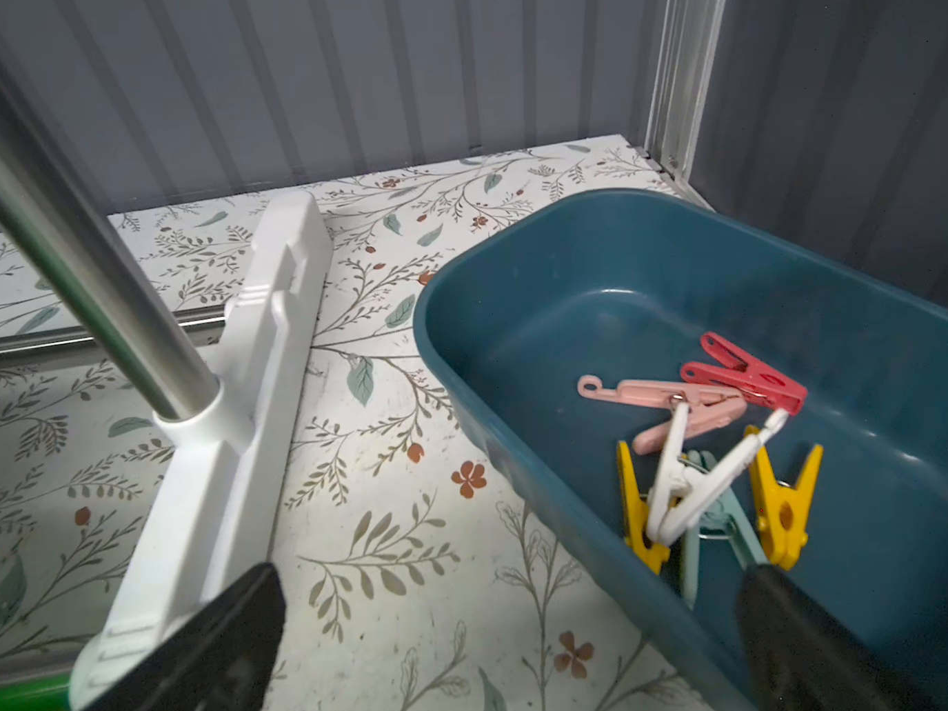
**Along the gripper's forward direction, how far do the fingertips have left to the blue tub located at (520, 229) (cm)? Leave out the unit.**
17.4

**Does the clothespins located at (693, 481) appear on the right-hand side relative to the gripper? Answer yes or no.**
yes

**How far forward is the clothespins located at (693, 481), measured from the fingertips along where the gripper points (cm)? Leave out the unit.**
7.3

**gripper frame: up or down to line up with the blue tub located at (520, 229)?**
up

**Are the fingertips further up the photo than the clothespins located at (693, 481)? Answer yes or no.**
no

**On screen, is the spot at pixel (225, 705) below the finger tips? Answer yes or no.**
yes

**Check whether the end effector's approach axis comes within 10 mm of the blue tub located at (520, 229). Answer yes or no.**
no

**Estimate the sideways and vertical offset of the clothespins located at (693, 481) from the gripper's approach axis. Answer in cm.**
6.7 right; 4.1 down

